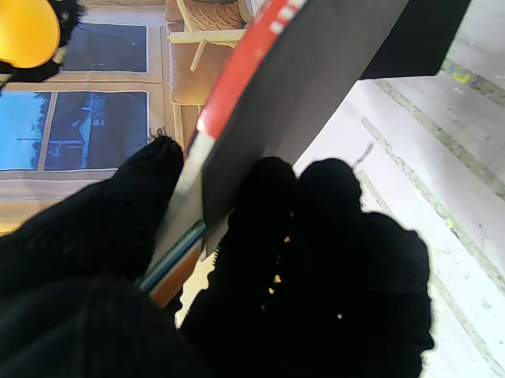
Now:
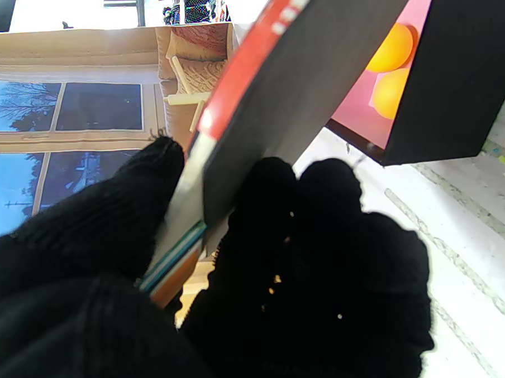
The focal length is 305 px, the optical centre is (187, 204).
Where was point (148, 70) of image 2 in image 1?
[155, 11]
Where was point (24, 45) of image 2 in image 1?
out of view
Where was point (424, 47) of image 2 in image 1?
out of view
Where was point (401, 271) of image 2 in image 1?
on the gripper
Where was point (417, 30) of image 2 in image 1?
out of view
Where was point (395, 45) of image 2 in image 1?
out of view
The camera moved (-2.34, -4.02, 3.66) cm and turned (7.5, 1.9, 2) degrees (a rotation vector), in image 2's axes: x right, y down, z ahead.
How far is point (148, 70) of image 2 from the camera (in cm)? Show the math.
Same point in image 1: (155, 11)
Lens distortion: small
Without the rotation = (155, 11) rotated by (-7.5, -1.9, -2) degrees = (142, 64)
Shift in x = 142 - 148 = -6 px, too small to triangulate
Estimated depth ~ 97.3 cm
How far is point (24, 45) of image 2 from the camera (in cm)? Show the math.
Same point in image 1: out of view, so can't triangulate
Estimated depth ~ 95.8 cm
